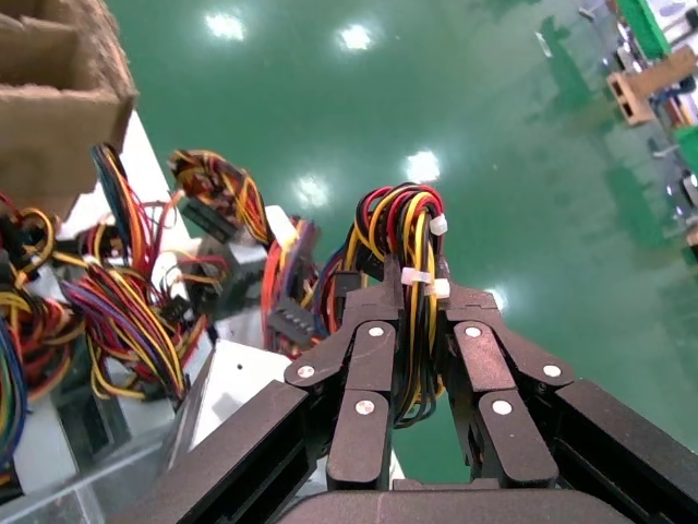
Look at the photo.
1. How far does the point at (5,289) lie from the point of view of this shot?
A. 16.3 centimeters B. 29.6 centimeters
B.
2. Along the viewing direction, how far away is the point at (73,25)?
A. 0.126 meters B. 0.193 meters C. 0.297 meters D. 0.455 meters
D.
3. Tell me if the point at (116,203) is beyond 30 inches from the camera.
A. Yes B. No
B.
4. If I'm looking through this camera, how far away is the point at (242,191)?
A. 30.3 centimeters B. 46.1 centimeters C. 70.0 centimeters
B.
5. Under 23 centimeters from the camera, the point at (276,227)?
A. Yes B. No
B.
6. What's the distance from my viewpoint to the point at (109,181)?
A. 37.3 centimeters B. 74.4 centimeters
A.
